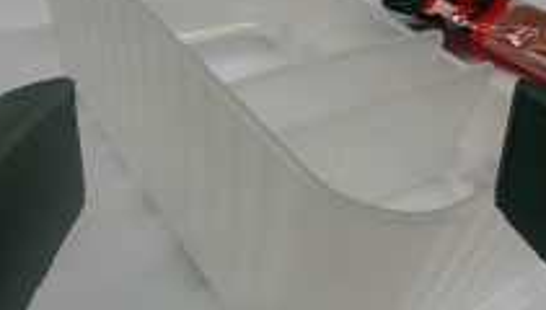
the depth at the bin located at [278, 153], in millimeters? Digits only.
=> 118
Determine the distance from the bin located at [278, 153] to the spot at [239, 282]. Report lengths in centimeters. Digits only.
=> 6.3
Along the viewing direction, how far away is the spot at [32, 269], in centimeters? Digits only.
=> 8.3
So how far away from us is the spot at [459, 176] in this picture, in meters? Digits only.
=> 0.255
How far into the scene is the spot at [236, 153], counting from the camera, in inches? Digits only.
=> 5.3
